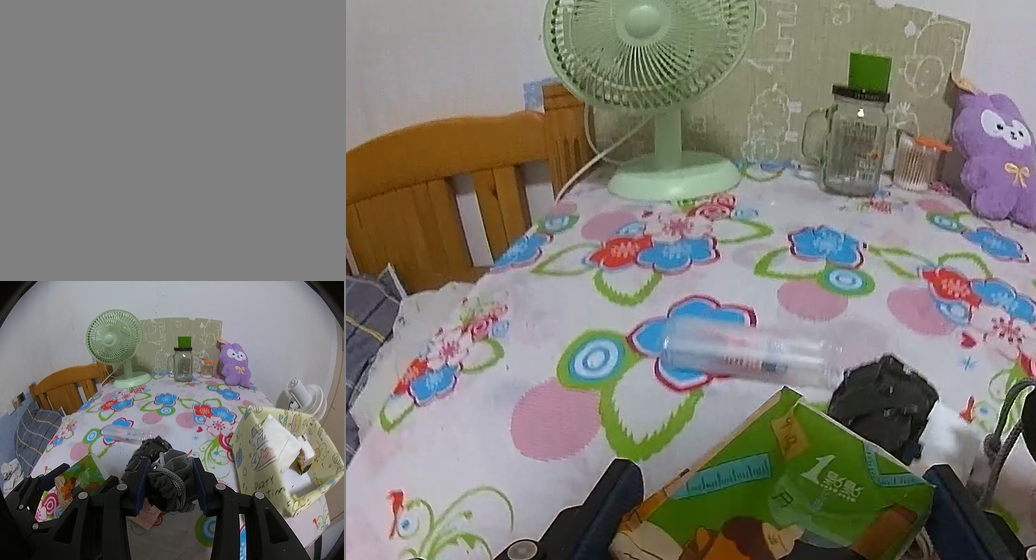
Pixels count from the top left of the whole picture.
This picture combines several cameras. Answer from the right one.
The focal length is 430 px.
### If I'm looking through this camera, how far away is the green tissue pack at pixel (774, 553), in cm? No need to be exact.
8

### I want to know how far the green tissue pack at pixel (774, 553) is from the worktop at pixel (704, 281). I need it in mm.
263

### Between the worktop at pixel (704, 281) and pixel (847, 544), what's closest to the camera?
pixel (847, 544)

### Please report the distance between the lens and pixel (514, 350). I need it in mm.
277

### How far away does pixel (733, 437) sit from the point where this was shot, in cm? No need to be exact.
11

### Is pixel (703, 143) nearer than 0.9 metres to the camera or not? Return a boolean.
True

